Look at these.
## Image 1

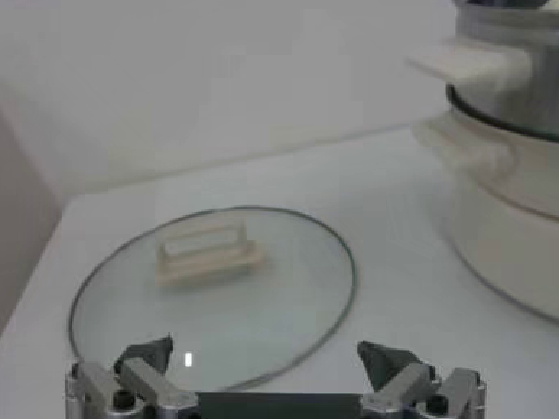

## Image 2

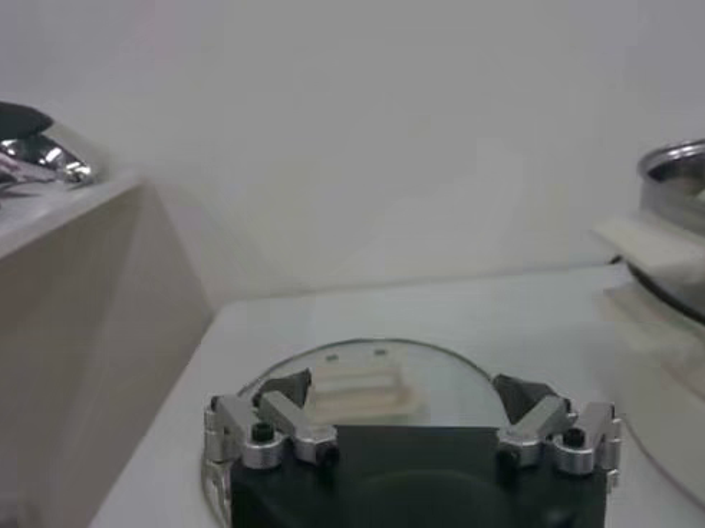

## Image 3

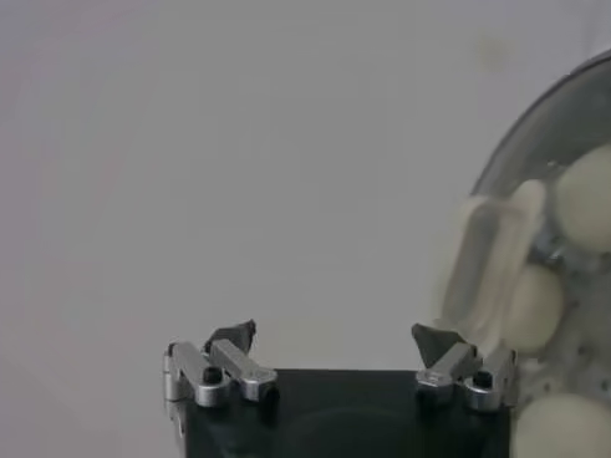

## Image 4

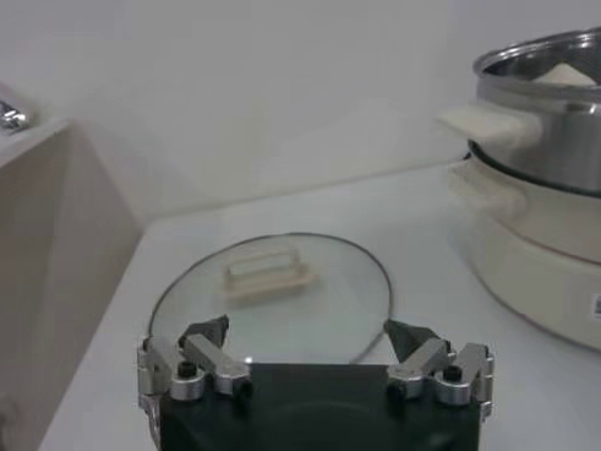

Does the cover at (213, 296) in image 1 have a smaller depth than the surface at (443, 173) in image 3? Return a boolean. true
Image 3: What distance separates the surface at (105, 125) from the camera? 0.590 m
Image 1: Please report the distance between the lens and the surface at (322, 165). 0.657 m
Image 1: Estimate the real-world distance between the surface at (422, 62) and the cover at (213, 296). 0.267 m
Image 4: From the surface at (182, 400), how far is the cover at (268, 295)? 0.333 m
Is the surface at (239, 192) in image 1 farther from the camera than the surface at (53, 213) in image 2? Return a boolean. true
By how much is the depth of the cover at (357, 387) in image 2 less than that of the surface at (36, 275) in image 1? 0.103 m
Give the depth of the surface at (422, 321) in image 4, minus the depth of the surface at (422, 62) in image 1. 0.070 m
